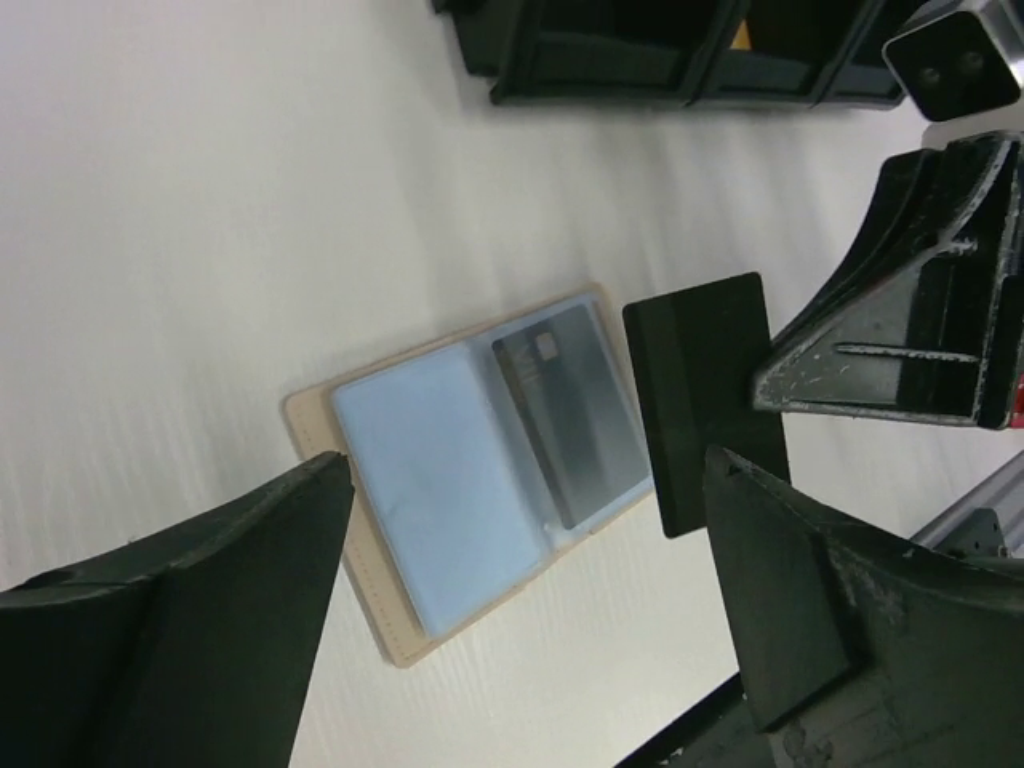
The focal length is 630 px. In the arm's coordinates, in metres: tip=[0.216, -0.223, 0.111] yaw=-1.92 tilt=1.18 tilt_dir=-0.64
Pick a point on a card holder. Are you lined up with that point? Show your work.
Card holder: at (492, 440)
Spot straight below the gripper: (382, 483)
Error right in the picture ≈ 0.043 m
Error up in the picture ≈ 0.018 m
Picture right, in the arm's axes = (cos(yaw), sin(yaw)) = (cos(-1.92), sin(-1.92)) = (-0.342, -0.940)
Picture up, in the arm's axes = (-sin(yaw), cos(yaw)) = (0.940, -0.342)
Move = error right * picture right + error up * picture up = 0.043 * (-0.342, -0.940) + 0.018 * (0.940, -0.342) = (0.002, -0.047) m
New position = tip + move = (0.216, -0.223) + (0.002, -0.047) = (0.218, -0.270) m
Distance to move = sqrt(0.002^2 + (-0.047)^2) = 0.047 m
Lined up (within 0.02 m)? 0.047 >= 0.02, so no
